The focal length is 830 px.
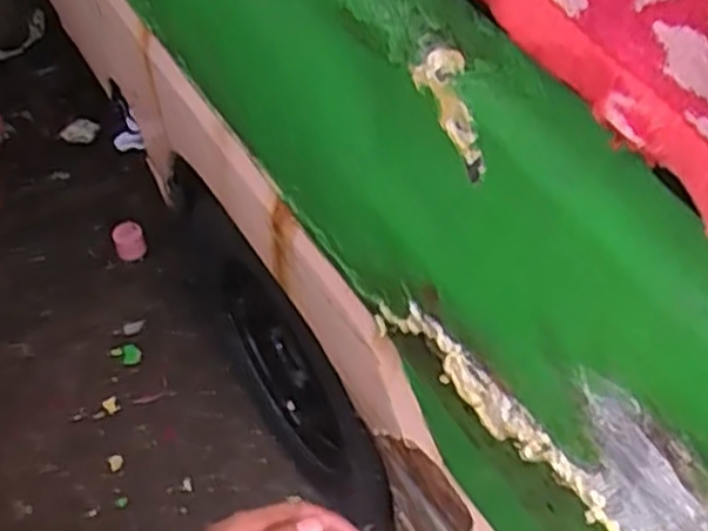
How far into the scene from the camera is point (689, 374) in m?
0.431

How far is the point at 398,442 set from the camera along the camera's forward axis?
831 millimetres

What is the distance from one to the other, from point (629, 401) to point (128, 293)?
128.4 centimetres

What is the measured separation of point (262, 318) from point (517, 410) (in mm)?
745

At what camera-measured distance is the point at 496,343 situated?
22.93 inches

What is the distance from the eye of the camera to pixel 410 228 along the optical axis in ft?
2.001

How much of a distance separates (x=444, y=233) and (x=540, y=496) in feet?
0.683

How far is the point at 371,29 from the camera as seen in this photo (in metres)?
0.535

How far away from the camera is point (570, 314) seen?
1.609 ft

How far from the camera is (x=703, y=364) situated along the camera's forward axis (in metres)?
0.419

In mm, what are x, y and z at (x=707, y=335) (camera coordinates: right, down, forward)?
(167, 34, 409)

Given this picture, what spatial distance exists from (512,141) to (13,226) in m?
1.441

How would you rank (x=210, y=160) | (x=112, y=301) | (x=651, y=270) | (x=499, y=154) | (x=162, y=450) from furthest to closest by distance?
(x=112, y=301) → (x=162, y=450) → (x=210, y=160) → (x=499, y=154) → (x=651, y=270)

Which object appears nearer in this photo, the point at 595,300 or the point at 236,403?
the point at 595,300

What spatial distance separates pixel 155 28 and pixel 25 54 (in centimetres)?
106.0

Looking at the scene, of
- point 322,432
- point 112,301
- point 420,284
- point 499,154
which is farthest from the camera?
point 112,301

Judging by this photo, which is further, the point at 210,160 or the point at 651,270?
the point at 210,160

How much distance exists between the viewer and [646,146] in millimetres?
375

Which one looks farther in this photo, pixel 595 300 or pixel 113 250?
pixel 113 250

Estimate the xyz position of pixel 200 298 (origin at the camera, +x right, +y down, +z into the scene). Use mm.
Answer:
(-295, 64, 1578)

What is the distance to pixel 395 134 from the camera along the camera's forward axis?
57.2 centimetres

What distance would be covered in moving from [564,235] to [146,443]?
112.6 centimetres

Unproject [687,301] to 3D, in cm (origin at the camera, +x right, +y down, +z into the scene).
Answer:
(16.0, 1.8, 41.3)
